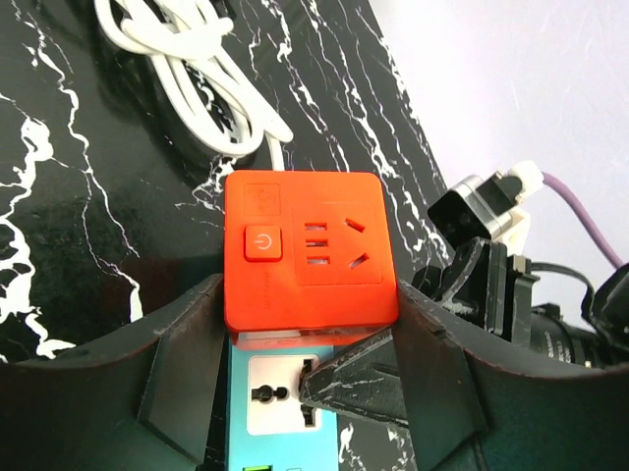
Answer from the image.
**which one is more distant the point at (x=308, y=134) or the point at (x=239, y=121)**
point at (x=308, y=134)

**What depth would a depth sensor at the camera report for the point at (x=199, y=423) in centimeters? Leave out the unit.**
10.9

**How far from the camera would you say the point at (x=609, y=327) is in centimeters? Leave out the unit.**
20.6

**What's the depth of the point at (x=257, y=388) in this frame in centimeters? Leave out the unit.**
17.6

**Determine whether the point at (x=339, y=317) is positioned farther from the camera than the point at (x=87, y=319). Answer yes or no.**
no

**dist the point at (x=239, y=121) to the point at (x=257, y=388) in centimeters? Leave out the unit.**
15.6

